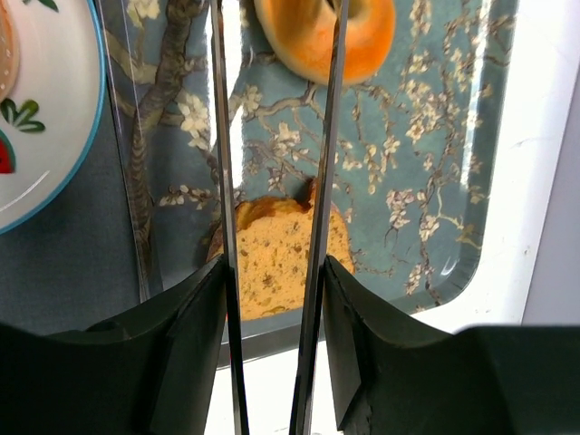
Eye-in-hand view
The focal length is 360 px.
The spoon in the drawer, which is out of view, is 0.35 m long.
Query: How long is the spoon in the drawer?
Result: The spoon in the drawer is 0.35 m long.
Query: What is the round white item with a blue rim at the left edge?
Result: A plate
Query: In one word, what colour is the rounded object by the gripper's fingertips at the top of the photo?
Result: Orange
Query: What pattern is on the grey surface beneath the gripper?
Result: It has a pattern of branches with small pale blossoms.
Query: From where this photo was taken, how far away is the round bun at (322,41)?
Result: 207 mm
Query: How far off is the spot at pixel (451,243) from whoever took this picture?
Result: 352 mm
Query: Is the spot at (272,263) nearer to the point the photo was taken from than the spot at pixel (140,35)? Write 1 for yes and 0 for no.
Result: 0
